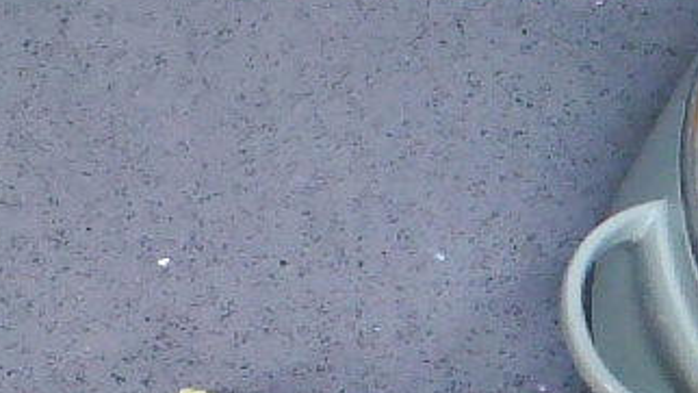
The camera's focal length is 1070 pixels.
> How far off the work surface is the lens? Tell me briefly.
It's 390 mm up.
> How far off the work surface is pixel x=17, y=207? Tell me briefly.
It's 0 mm up.
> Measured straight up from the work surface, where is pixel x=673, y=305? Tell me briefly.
It's 119 mm up.
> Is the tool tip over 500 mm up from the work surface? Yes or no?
no
